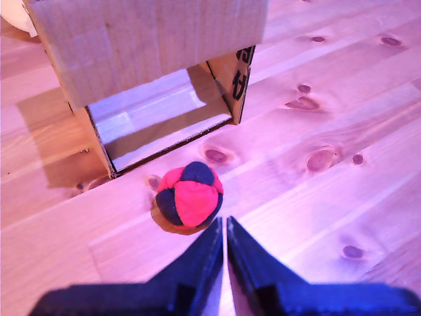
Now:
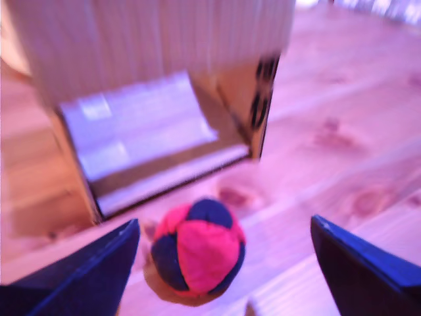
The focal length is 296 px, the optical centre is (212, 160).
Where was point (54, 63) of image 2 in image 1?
[82, 78]
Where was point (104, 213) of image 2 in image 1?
[118, 170]
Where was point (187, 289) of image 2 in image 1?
[182, 225]
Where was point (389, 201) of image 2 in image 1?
[337, 158]
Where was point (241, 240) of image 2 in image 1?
[219, 192]
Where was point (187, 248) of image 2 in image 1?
[181, 199]
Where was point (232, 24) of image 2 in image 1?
[215, 30]
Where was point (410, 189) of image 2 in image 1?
[357, 148]
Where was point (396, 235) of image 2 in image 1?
[336, 185]
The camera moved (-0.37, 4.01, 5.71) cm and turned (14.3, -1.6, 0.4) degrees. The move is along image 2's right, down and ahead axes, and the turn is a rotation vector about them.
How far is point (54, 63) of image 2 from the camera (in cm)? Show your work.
Match in image 1: (82, 78)
Lens distortion: small
Without the rotation = (82, 78) rotated by (-14.3, 1.6, -0.4) degrees = (96, 155)
Parallax in y = 155 − 63 = 92 px
Pixels from centre = 155 − 160 = -5 px
Depth = (focal length × move down − pixels from centre × move ahead) ÷ parallax = (296 × 4.01 − (-5) × 5.71) ÷ 92 = (1186.96 − (-28.55)) ÷ 92 = 1215.51 ÷ 92 = 13.2 cm
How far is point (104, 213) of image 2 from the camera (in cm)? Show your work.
Match in image 1: (118, 170)
Lens distortion: small
Without the rotation = (118, 170) rotated by (-14.3, 1.6, -0.4) degrees = (124, 246)
Parallax in y = 246 − 213 = 33 px
Pixels from centre = 246 − 160 = 86 px
Depth = (focal length × move down − pixels from centre × move ahead) ÷ parallax = (296 × 4.01 − 86 × 5.71) ÷ 33 = (1186.96 − 491.06) ÷ 33 = 695.9 ÷ 33 = 21.1 cm
